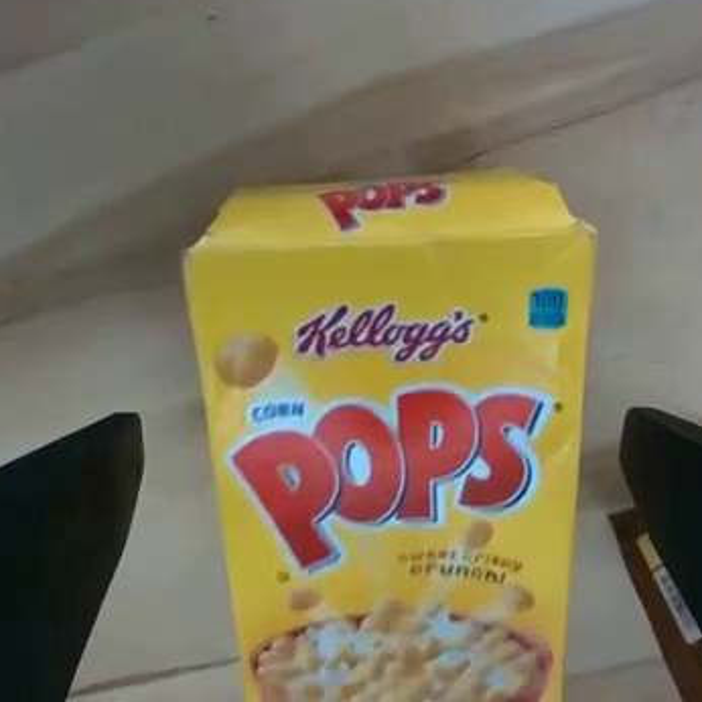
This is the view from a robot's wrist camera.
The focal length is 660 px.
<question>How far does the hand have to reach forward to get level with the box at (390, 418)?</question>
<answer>0.7 inches</answer>
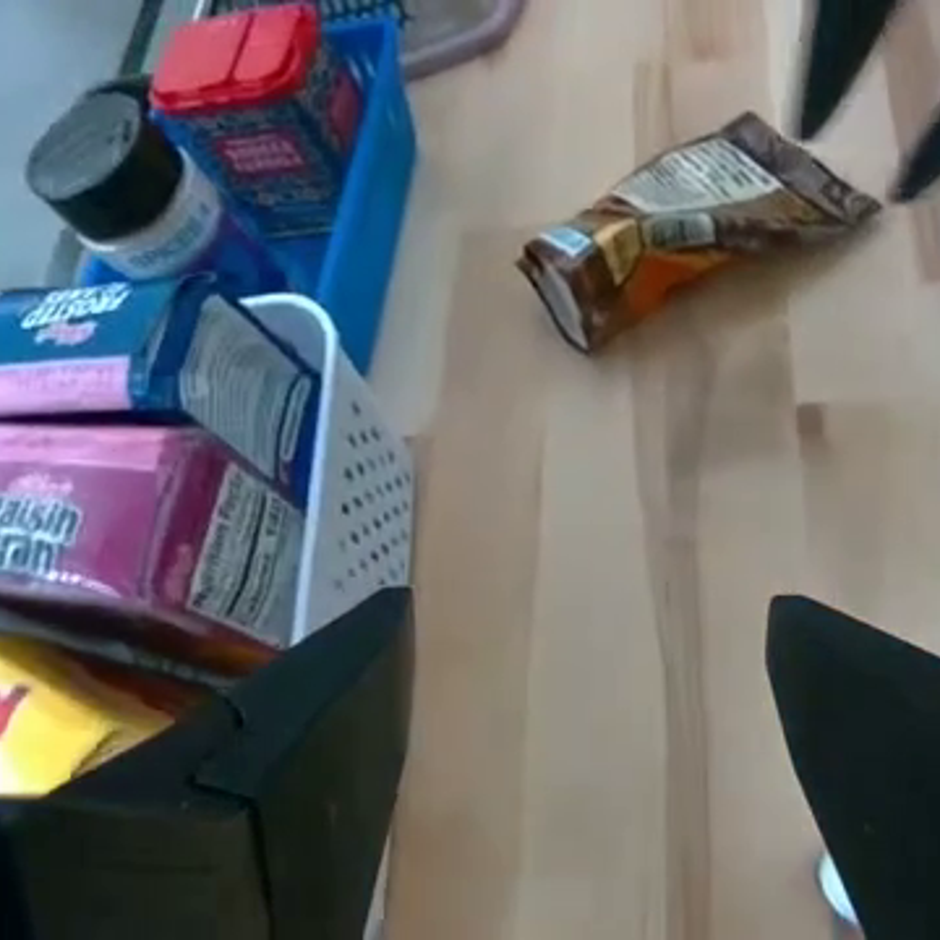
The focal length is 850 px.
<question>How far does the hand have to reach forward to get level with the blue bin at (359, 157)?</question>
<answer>9.4 inches</answer>
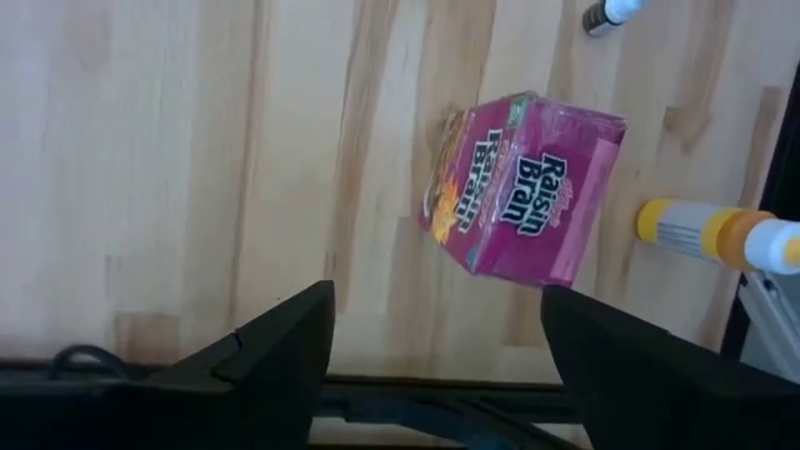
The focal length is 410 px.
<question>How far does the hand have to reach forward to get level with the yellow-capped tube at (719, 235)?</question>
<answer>4.6 inches</answer>
